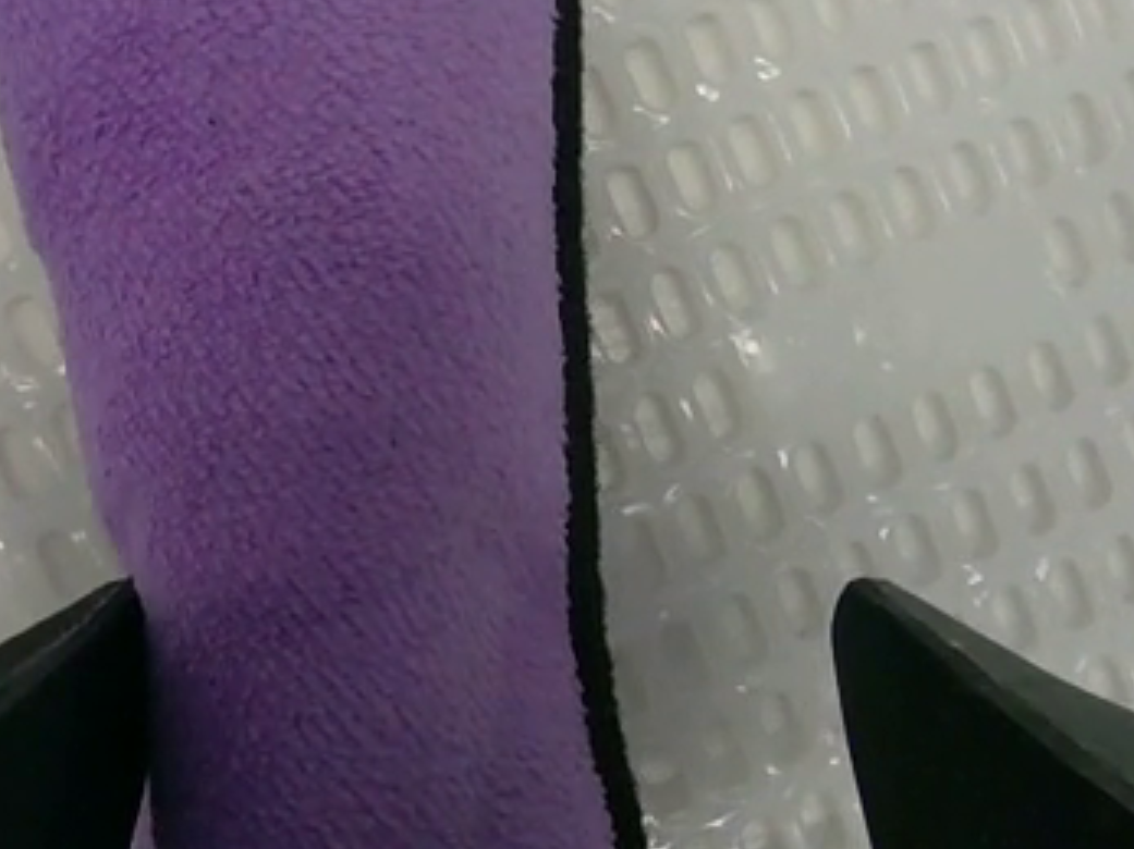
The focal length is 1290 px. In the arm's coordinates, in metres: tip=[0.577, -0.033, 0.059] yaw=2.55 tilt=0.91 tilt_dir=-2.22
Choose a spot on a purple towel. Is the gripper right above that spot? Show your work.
Purple towel: pixel (282, 47)
Spot straight below the gripper: (498, 612)
Offset right in the picture ≈ -0.022 m
Offset up in the picture ≈ 0.056 m
Picture right, in the arm's axes = (cos(yaw), sin(yaw)) = (cos(2.55), sin(2.55)) = (-0.830, 0.558)
Picture up, in the arm's axes = (-sin(yaw), cos(yaw)) = (-0.558, -0.830)
Move = offset right · picture right + offset up · picture up = -0.022 · (-0.830, 0.558) + 0.056 · (-0.558, -0.830) = (-0.013, -0.059) m
Target = tip + move = (0.577, -0.033) + (-0.013, -0.059) = (0.564, -0.092) m
Distance to move = √((-0.013)² + (-0.059)²) = 0.060 m
Lined up (within 0.02 m)? 0.060 ≥ 0.02, so no
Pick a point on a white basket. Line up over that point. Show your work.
White basket: pixel (1060, 96)
Spot straight below the gripper: (498, 612)
Offset right in the picture ≈ 0.085 m
Offset up in the picture ≈ 0.072 m
Picture right, in the arm's axes = (cos(yaw), sin(yaw)) = (cos(2.55), sin(2.55)) = (-0.830, 0.558)
Picture up, in the arm's axes = (-sin(yaw), cos(yaw)) = (-0.558, -0.830)
Move = offset right · picture right + offset up · picture up = 0.085 · (-0.830, 0.558) + 0.072 · (-0.558, -0.830) = (-0.111, -0.012) m
Target = tip + move = (0.577, -0.033) + (-0.111, -0.012) = (0.466, -0.045) m
Distance to move = √((-0.111)² + (-0.012)²) = 0.112 m
Lined up to begin with (within 0.02 m)? 0.112 ≥ 0.02, so no
